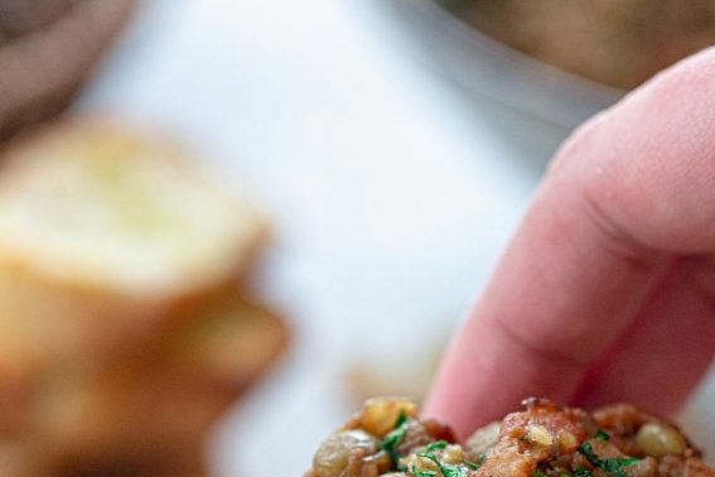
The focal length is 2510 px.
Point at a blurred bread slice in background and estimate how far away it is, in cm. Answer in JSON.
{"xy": [153, 389], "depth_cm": 45.8}
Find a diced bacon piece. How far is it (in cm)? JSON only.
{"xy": [530, 447], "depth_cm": 28.2}
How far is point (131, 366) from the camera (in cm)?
45.3
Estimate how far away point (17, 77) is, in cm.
50.8
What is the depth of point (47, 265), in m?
0.437
